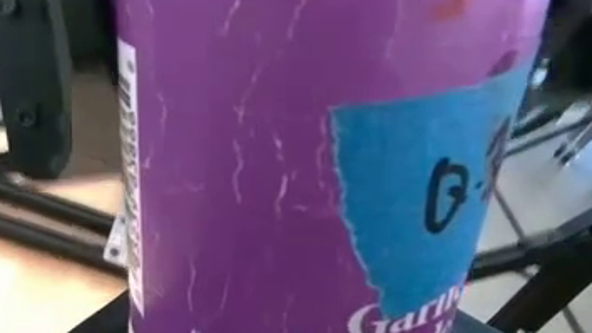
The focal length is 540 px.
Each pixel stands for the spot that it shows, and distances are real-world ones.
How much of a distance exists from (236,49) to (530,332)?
0.645 meters

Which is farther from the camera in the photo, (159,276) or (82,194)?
(82,194)

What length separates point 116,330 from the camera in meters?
0.077

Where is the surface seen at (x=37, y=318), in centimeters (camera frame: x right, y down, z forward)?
(-23.5, 13.9, 45.8)

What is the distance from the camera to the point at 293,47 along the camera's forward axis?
0.050 metres

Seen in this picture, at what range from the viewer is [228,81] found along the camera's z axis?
0.052 metres

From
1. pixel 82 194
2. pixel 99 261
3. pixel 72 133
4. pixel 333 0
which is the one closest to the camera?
pixel 333 0

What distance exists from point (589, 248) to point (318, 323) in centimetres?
56.2

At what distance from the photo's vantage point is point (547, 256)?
1.820ft

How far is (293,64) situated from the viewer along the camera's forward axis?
0.166 ft

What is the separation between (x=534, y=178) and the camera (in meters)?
4.072

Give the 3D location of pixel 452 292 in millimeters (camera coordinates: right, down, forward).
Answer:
(19, 15, 68)

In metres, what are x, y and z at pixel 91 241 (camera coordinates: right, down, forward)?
(-0.218, 0.080, 0.550)

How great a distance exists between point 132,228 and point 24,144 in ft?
0.237

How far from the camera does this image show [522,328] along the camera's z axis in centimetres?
61.3

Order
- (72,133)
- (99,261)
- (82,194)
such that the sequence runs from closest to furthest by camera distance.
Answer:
(72,133)
(99,261)
(82,194)

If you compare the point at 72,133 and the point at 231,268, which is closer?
the point at 231,268

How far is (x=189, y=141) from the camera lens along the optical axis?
5.6 centimetres

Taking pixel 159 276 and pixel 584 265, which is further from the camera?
pixel 584 265

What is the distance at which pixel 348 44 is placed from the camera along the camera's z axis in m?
0.050

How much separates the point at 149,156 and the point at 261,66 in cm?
1.8

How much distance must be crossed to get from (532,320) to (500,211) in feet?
9.860
